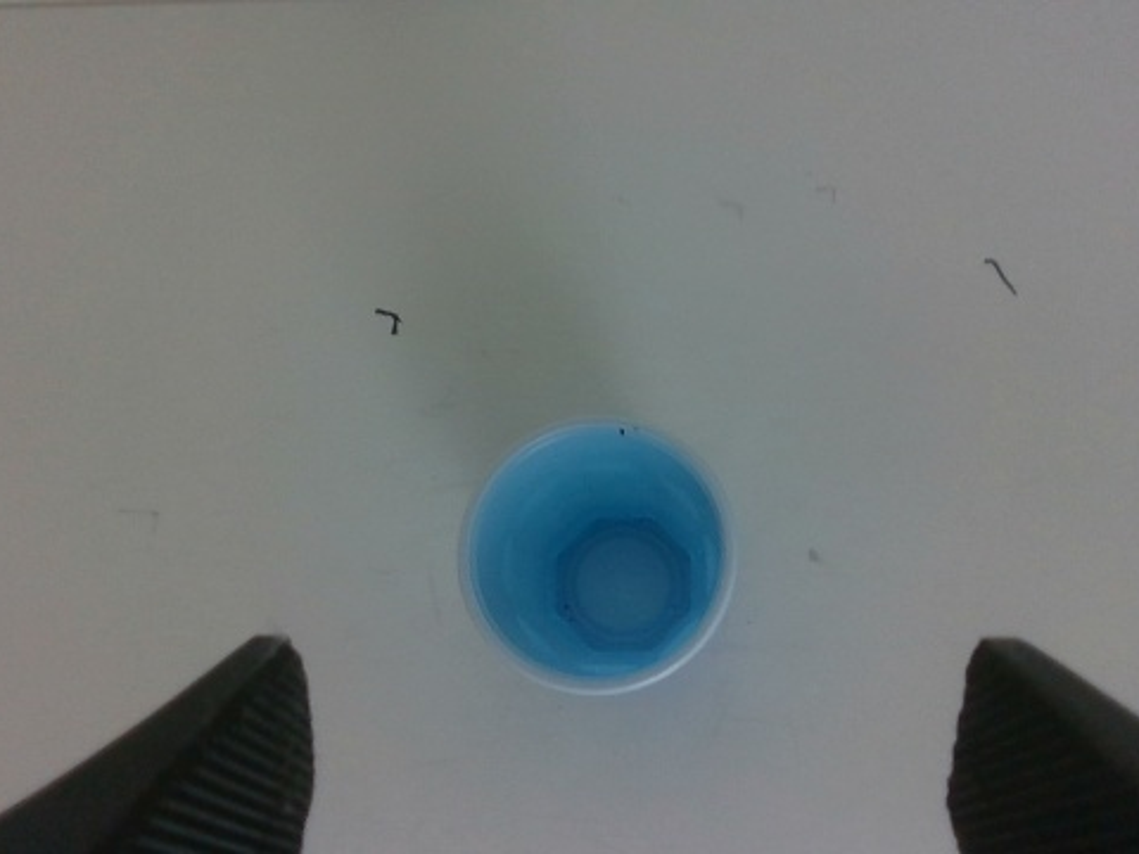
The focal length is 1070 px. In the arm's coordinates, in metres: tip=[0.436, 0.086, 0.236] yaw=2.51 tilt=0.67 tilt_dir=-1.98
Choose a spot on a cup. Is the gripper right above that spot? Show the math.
Cup: at (594, 537)
Where the gripper would land: (728, 743)
Gap right in the picture ≈ -0.041 m
Gap up in the picture ≈ 0.064 m
Picture right, in the arm's axes = (cos(yaw), sin(yaw)) = (cos(2.51), sin(2.51)) = (-0.807, 0.590)
Picture up, in the arm's axes = (-sin(yaw), cos(yaw)) = (-0.590, -0.807)
Move = gap right × picture right + gap up × picture up = -0.041 × (-0.807, 0.590) + 0.064 × (-0.590, -0.807) = (-0.005, -0.076) m
Target = tip + move = (0.436, 0.086) + (-0.005, -0.076) = (0.431, 0.010) m
Distance to move = √((-0.005)² + (-0.076)²) = 0.076 m
Lined up (within 0.02 m)? 0.076 ≥ 0.02, so no
